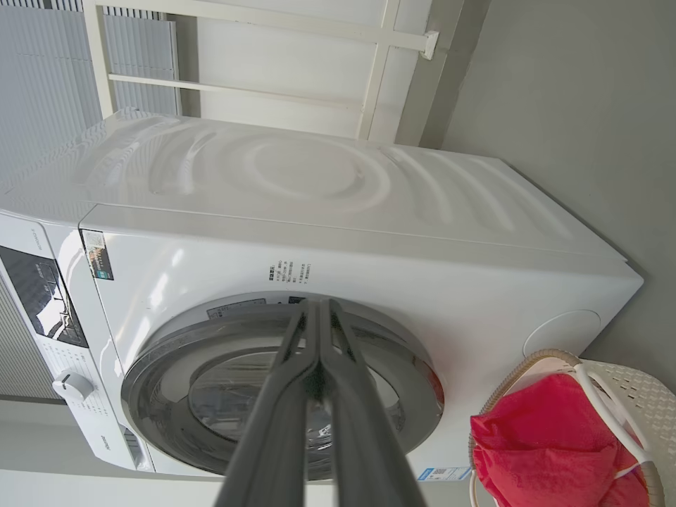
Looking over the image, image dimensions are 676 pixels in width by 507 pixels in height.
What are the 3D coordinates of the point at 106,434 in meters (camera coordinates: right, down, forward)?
(-0.413, 0.323, 0.555)

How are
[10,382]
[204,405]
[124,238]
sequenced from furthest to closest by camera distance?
[10,382], [204,405], [124,238]

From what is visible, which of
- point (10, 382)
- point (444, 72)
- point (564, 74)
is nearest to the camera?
point (564, 74)

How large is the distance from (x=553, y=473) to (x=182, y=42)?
1.535 m

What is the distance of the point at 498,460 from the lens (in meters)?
0.456

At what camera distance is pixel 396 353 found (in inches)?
17.88

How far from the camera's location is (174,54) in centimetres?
122.6

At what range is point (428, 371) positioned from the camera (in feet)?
1.607

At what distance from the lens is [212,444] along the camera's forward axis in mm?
600

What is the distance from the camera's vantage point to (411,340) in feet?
1.564

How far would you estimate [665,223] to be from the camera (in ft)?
1.628

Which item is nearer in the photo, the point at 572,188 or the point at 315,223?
the point at 315,223

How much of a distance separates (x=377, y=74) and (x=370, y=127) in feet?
0.600

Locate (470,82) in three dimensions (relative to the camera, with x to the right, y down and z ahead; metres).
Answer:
(0.391, -0.509, 1.100)

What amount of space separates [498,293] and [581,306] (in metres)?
0.130

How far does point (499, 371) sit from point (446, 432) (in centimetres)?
18.7

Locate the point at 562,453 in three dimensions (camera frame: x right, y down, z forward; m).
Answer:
(0.287, 0.256, 0.440)

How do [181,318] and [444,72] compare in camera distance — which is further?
[444,72]

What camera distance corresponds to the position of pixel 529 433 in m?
0.474

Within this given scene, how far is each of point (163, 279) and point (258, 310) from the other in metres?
0.127

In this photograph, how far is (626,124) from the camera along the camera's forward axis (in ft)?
1.896

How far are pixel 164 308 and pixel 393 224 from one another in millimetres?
328

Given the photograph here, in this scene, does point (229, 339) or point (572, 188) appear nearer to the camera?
point (229, 339)
